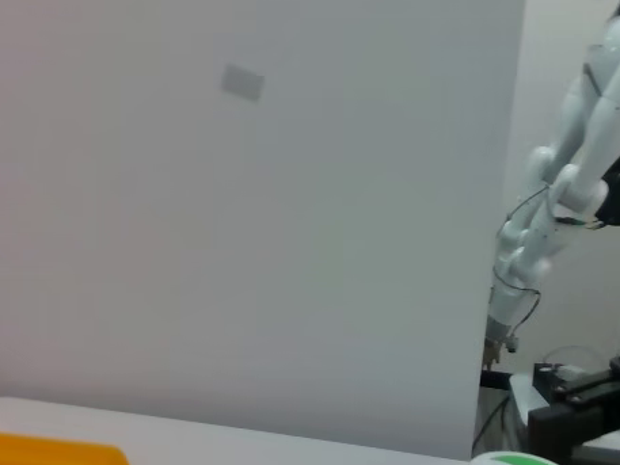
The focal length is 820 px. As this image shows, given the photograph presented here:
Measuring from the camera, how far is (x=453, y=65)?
0.593 meters

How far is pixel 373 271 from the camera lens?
2.057 ft

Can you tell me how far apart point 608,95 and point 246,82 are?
3.883 feet

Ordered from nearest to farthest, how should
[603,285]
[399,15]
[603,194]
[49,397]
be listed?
[399,15] < [49,397] < [603,194] < [603,285]

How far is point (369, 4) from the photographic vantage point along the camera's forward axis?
1.937 feet

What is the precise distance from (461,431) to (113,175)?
1.102 feet

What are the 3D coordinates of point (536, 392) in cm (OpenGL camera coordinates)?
(55.2, -39.1, -200.8)

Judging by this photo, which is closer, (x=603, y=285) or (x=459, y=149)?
(x=459, y=149)

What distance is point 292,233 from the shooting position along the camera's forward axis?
62.8 cm

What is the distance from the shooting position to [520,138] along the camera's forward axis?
217.9 centimetres

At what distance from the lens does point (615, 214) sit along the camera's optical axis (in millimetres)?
1734

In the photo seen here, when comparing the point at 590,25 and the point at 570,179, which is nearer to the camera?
the point at 570,179

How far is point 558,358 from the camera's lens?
207.3 cm

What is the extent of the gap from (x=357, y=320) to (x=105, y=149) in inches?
9.15

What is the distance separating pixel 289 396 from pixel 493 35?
31.5 centimetres

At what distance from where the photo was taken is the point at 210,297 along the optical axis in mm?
647

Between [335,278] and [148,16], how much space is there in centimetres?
23.8

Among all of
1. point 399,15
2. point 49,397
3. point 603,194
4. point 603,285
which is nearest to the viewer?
point 399,15

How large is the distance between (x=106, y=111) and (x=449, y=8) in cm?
26.4

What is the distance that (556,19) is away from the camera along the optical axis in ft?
6.954

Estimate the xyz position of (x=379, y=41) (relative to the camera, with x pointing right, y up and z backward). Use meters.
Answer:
(0.050, 0.138, -0.594)

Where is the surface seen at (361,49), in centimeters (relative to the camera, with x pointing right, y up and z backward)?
(3.7, 13.3, -59.7)

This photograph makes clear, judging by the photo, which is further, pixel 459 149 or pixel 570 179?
pixel 570 179
